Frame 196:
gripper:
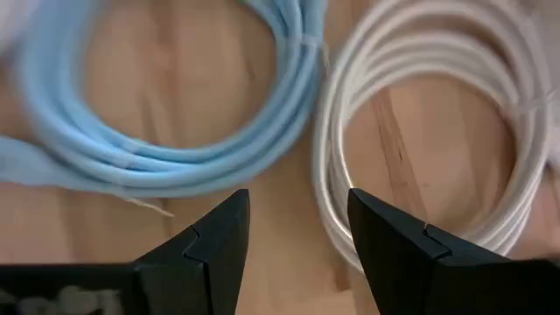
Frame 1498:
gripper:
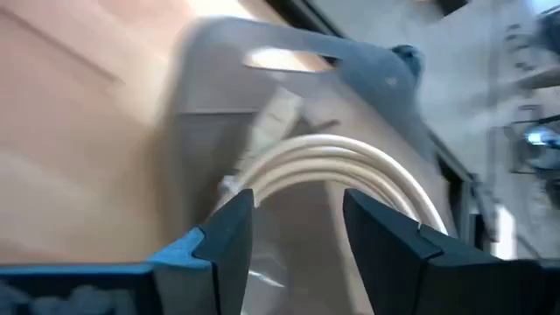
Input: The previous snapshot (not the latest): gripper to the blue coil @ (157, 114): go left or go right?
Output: Left for the blue coil @ (157, 114).
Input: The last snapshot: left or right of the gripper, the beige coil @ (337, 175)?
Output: Easy: right.
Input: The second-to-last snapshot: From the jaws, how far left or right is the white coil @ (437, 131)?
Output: Maybe 8.4 cm to the right.
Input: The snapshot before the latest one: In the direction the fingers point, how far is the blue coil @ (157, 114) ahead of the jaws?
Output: The blue coil @ (157, 114) is 4.5 cm ahead.
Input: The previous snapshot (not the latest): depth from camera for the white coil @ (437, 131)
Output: Looks like 16.8 cm.
